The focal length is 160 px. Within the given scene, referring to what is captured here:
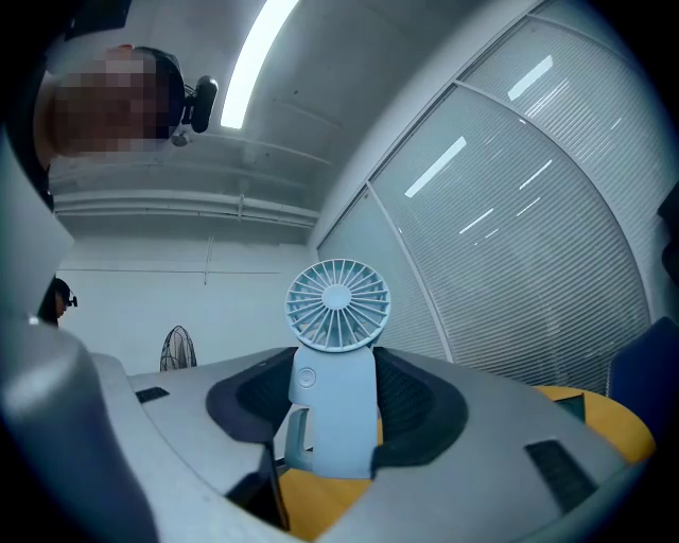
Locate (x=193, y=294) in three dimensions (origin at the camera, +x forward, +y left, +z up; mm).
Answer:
(1465, 1661, -295)

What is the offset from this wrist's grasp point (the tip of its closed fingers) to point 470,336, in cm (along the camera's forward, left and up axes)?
(61.3, -75.6, -33.4)

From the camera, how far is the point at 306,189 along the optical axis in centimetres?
260.4

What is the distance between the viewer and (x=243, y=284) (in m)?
1.840

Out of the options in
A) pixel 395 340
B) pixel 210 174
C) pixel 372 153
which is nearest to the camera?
pixel 395 340

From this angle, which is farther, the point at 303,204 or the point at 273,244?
the point at 303,204

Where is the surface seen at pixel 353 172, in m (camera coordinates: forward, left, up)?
(1.672, -0.177, 1.103)

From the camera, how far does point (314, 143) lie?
6.700ft

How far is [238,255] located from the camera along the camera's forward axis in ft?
6.609

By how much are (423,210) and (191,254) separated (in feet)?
8.567

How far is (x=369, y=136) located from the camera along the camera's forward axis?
1.440 metres

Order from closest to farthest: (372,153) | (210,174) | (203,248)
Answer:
1. (372,153)
2. (203,248)
3. (210,174)

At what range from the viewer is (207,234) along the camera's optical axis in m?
1.906

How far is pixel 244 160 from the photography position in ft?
6.391

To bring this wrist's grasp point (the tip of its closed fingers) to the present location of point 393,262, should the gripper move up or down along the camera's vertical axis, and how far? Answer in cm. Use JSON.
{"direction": "up", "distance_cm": 10.2}

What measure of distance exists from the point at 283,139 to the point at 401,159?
1.770 metres

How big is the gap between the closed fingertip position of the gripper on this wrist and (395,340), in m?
1.268

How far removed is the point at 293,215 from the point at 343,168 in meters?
0.973

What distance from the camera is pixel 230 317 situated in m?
1.564

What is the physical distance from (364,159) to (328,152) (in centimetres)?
98.6

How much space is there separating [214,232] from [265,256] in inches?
33.78

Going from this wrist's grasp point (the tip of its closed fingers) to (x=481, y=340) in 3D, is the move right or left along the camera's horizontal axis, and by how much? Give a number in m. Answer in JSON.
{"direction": "right", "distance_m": 0.790}

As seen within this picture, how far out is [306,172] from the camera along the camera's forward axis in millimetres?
2542

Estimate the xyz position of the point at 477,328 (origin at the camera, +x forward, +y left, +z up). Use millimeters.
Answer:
(691, -770, -329)

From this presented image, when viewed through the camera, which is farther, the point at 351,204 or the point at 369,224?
the point at 351,204

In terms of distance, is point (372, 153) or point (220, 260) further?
point (220, 260)

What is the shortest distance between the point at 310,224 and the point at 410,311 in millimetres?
1950
